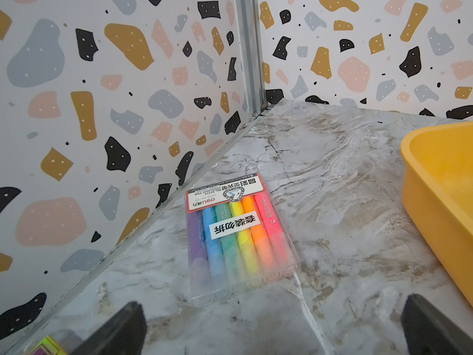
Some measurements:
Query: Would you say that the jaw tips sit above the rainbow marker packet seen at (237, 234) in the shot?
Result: no
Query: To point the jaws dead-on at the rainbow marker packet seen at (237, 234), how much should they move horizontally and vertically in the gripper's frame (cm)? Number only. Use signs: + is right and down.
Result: [-3.0, 7.8]
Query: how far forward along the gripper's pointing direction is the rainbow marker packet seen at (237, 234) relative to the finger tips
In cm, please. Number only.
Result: 13.2
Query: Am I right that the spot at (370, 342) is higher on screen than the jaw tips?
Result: no
